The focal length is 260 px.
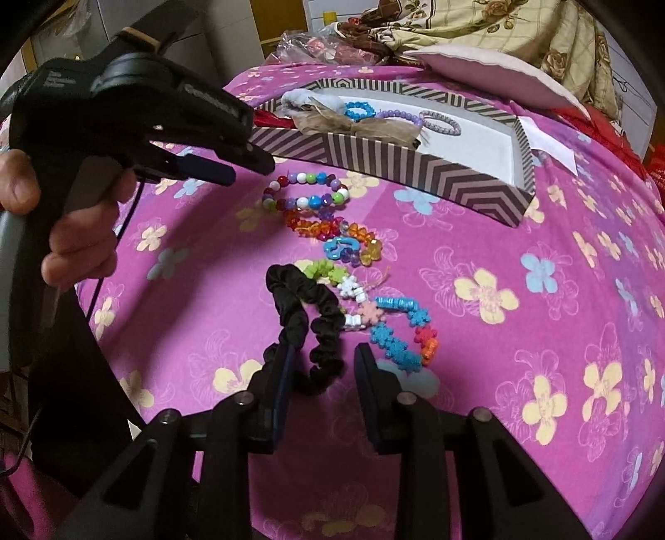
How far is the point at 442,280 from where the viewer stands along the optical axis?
14.7cm

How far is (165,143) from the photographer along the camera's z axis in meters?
0.363

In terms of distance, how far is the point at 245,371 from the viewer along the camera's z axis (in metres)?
0.134

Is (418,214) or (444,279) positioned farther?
(418,214)

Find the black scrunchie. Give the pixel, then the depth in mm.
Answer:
(307, 324), 141 mm

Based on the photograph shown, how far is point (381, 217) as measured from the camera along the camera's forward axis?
0.182 m

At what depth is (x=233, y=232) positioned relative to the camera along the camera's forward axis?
19.7cm

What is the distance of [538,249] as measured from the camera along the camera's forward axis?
0.478ft

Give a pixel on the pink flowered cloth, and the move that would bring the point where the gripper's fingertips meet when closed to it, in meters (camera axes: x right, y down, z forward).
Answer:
(519,233), offset (0.160, -0.078, 0.027)

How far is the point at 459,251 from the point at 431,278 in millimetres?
33

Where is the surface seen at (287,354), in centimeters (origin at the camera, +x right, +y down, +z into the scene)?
(-1.4, 3.1, 10.7)

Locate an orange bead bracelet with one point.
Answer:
(332, 231)

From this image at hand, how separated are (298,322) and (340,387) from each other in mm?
42

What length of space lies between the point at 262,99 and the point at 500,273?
0.461m

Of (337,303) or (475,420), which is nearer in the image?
(475,420)

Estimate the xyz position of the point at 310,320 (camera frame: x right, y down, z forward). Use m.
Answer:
(-0.006, 0.021, 0.145)

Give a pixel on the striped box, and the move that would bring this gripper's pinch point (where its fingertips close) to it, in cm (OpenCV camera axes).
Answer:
(415, 166), offset (7.4, -12.9, 4.6)

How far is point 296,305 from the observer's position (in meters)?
0.142

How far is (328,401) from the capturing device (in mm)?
119

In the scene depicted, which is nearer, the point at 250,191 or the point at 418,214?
the point at 418,214

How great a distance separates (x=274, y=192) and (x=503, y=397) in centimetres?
23.0

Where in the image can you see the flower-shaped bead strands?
[399, 328]
